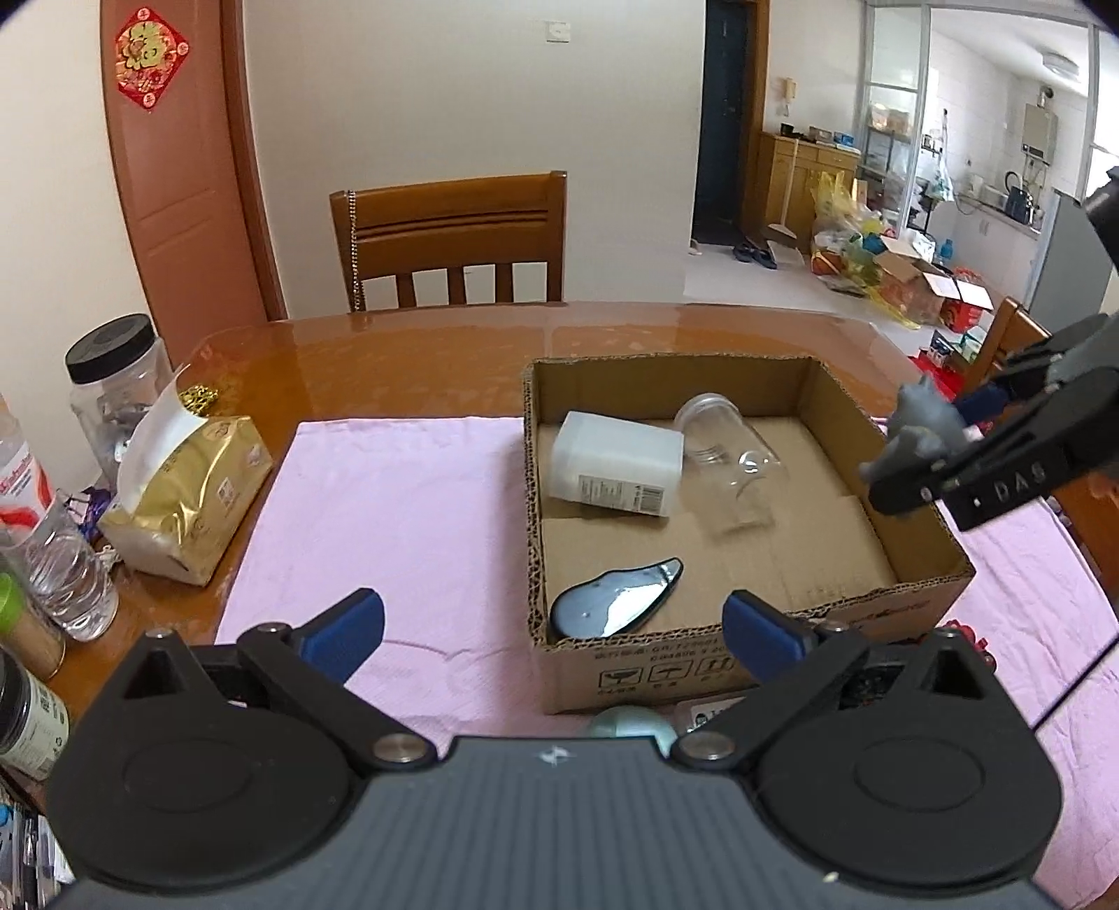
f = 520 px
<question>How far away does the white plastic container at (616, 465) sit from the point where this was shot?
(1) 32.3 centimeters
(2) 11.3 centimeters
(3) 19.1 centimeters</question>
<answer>(1)</answer>
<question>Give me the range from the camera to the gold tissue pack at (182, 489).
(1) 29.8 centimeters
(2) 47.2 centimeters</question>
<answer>(1)</answer>
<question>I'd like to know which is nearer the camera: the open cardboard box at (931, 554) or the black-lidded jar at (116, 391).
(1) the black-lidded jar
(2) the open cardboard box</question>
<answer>(2)</answer>
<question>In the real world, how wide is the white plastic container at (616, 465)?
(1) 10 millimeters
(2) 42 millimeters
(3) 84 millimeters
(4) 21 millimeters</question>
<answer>(3)</answer>
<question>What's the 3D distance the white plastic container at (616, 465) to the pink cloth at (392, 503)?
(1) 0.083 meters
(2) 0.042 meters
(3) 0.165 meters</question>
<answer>(3)</answer>
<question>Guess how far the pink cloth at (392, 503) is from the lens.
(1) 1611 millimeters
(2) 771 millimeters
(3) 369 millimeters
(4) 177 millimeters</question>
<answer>(3)</answer>
